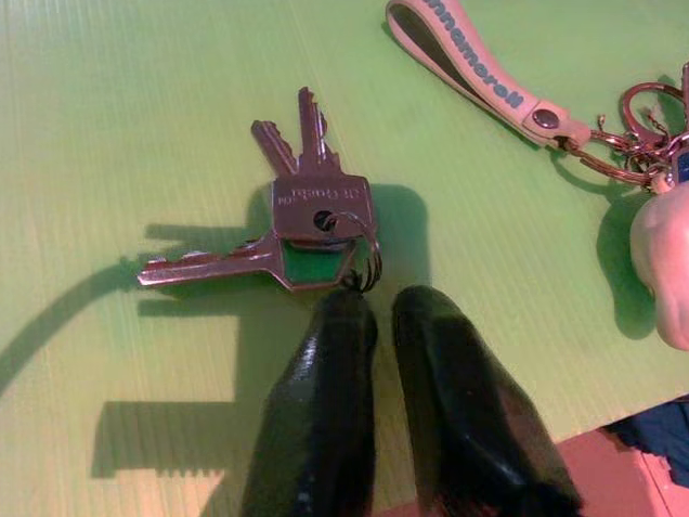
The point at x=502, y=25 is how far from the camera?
About 157 mm
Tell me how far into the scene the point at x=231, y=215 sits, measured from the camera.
About 122 mm
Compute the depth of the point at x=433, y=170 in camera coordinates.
About 132 mm
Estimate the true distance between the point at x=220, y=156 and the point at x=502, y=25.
About 111 mm
